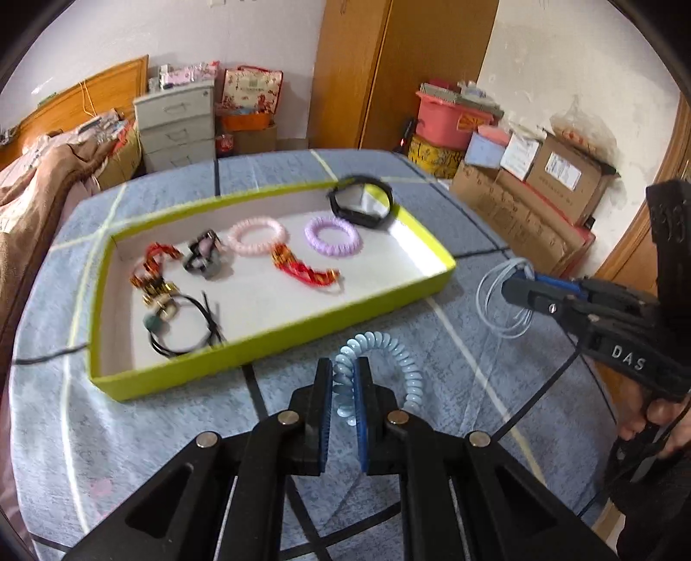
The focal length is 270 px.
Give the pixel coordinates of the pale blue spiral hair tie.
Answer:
[380, 367]

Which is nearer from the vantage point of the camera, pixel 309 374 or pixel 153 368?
pixel 153 368

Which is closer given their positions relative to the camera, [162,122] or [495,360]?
[495,360]

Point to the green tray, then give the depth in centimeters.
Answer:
(277,350), 16.1 centimeters

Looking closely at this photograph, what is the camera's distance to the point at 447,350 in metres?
0.190

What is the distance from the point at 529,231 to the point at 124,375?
768 mm

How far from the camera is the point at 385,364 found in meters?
0.176

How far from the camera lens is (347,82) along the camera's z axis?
914 millimetres

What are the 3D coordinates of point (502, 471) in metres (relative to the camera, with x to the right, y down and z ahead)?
(0.043, 0.046, 0.050)

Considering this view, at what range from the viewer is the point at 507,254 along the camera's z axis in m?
0.292

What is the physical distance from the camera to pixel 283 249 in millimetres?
217

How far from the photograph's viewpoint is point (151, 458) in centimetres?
10.5

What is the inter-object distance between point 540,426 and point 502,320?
4.17 inches

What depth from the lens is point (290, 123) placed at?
1489mm

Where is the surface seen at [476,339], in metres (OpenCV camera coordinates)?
(0.112, 0.036, 0.200)

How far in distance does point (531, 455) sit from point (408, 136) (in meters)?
1.187

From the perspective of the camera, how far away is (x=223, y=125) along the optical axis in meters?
1.149

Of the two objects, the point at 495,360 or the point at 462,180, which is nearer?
the point at 495,360

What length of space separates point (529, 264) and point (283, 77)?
179.6cm
